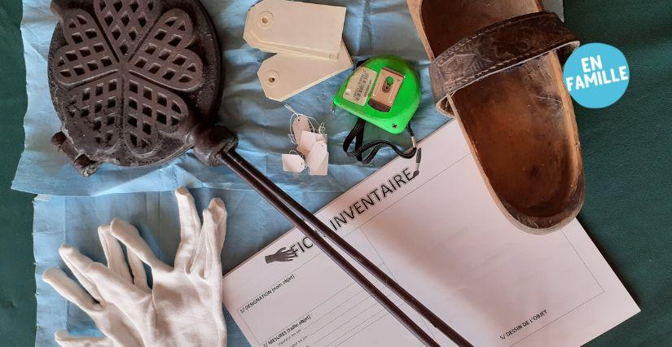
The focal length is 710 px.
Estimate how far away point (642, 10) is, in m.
0.606
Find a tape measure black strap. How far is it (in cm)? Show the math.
Position in the image: (372, 144)
Endpoints: (343, 142), (416, 150)
Size in pixels = sqrt((416 - 343)^2 + (150 - 142)^2) = 73 px
Real size: about 6.4 cm
Distance = focal length * real size / size in pixels = 710 * 6.4 / 73 = 62.2 cm
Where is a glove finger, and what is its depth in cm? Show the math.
Position in the image: (186, 228)
Endpoints: (186, 188), (186, 267)
Size in pixels = 267 - 188 = 79 px
Real size: about 7.0 cm
Distance = focal length * real size / size in pixels = 710 * 7.0 / 79 = 62.9 cm
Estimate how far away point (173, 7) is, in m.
0.613
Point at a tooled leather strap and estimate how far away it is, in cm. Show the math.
Position in the image: (498, 51)
Endpoints: (432, 79), (563, 24)
Size in pixels = sqrt((563 - 432)^2 + (79 - 24)^2) = 142 px
Real size: about 10.3 cm
Distance = focal length * real size / size in pixels = 710 * 10.3 / 142 = 51.5 cm
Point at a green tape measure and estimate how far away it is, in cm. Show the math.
Position in the image: (380, 103)
Endpoints: (368, 162), (390, 55)
Size in pixels = sqrt((390 - 368)^2 + (162 - 55)^2) = 109 px
Real size: about 9.2 cm
Distance = focal length * real size / size in pixels = 710 * 9.2 / 109 = 59.9 cm
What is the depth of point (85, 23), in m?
0.614
